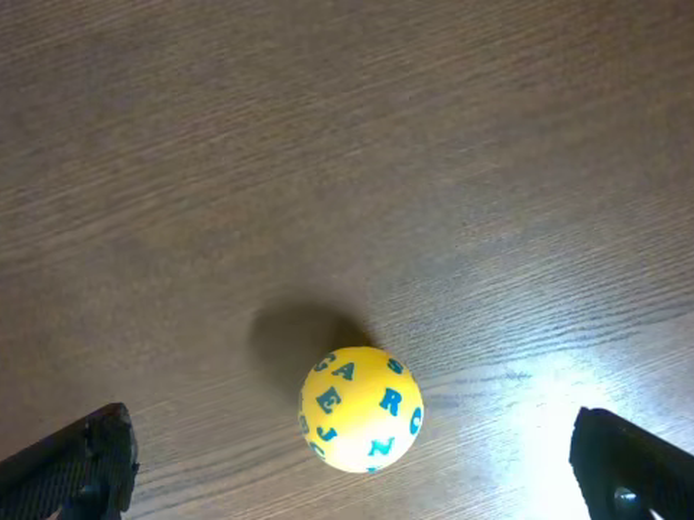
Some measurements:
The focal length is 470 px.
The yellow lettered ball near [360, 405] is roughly 6.3 centimeters across.
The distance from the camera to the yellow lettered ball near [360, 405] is 22.7 centimeters.
